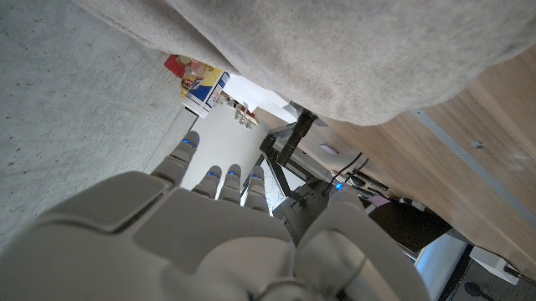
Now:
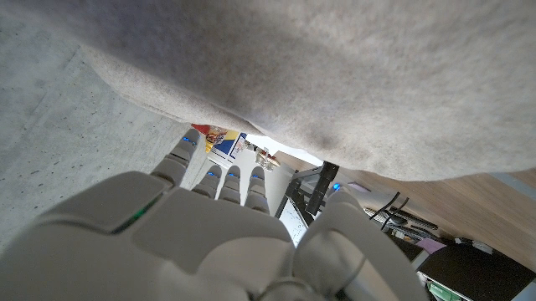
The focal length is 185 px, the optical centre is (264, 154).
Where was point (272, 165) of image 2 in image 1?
[251, 123]
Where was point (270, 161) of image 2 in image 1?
[249, 119]
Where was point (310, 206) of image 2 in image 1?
[281, 159]
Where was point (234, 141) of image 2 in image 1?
[211, 88]
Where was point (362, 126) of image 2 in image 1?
[323, 50]
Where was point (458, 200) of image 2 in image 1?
[405, 159]
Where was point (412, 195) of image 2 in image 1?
[371, 155]
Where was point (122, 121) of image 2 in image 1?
[78, 41]
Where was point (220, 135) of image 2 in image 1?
[196, 80]
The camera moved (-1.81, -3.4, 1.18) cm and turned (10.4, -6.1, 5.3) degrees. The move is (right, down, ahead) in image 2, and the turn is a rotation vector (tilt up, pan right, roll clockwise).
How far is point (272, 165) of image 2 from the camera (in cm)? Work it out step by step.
Match in image 1: (251, 123)
Lens distortion: small
With the camera's turn undone = (251, 123) rotated by (-10.4, 6.1, -5.3) degrees = (270, 157)
Shift in y = 157 - 165 = -8 px, too small to triangulate
Estimated depth: about 147.5 cm
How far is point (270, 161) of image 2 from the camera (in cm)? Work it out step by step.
Match in image 1: (249, 119)
Lens distortion: small
With the camera's turn undone = (249, 119) rotated by (-10.4, 6.1, -5.3) degrees = (267, 154)
Shift in y = 154 - 161 = -7 px, too small to triangulate
Estimated depth: about 140.3 cm
